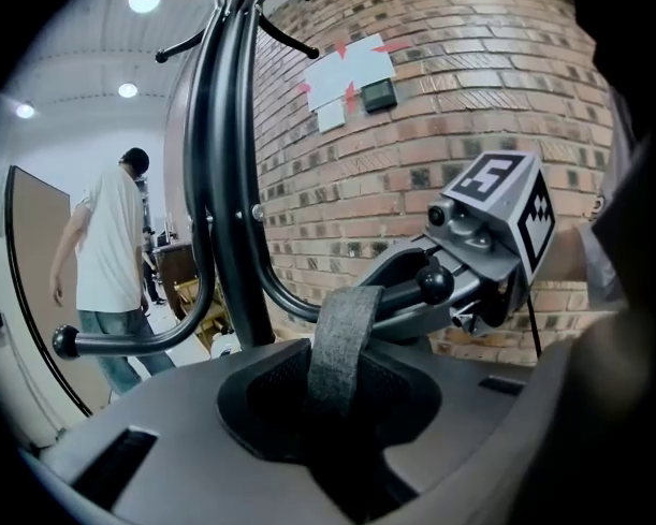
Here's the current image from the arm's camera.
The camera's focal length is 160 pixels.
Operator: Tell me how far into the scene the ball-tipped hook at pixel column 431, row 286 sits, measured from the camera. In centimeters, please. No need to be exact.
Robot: roughly 7 centimeters
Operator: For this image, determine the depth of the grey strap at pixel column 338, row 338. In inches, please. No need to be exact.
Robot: roughly 4 inches
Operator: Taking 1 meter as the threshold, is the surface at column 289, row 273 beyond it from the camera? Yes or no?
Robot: no
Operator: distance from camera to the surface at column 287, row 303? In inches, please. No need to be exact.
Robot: roughly 4 inches
